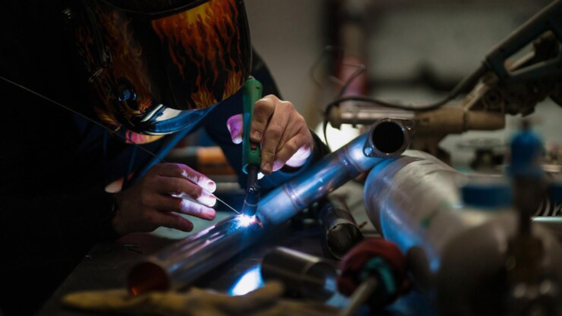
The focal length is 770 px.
Q: How far does the camera sit from the metal tube @ <247, 233>? (Unit: millimeters) No need to be exact. Write numbers in words.
A: One thousand forty-six millimetres
